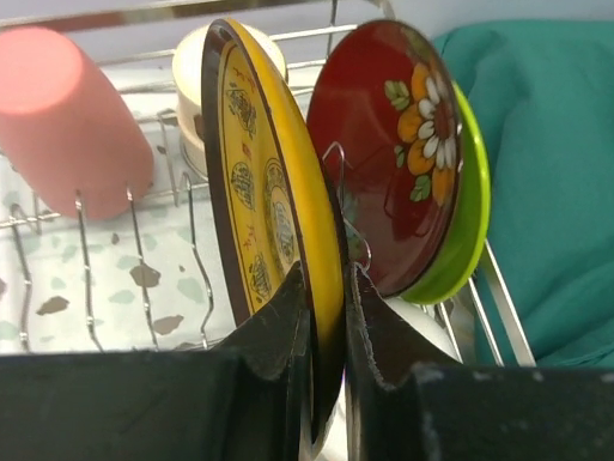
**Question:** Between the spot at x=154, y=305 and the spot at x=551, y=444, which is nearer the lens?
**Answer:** The spot at x=551, y=444.

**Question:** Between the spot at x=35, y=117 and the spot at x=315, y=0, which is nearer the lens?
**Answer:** The spot at x=35, y=117.

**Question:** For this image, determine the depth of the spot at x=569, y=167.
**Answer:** About 321mm.

